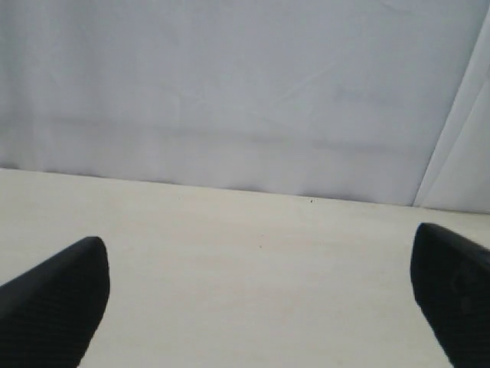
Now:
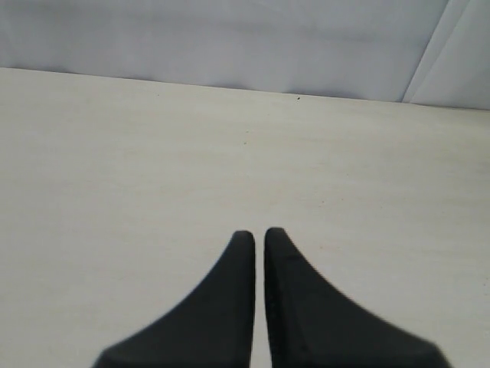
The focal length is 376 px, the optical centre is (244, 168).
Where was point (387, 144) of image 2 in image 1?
[401, 250]
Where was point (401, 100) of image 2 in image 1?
[412, 204]
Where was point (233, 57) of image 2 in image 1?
[249, 163]
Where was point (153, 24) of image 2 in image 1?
[178, 135]
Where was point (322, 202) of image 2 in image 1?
[339, 313]
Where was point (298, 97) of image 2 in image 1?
[311, 200]
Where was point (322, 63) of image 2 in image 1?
[333, 169]
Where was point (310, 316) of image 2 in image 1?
on the gripper
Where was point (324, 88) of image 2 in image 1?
[335, 192]
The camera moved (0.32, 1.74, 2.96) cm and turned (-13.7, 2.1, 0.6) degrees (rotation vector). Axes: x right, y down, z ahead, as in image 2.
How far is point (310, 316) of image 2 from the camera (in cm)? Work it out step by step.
In image 1: it moves with the camera, so can't triangulate
Depth by eye ≈ 7.3 cm
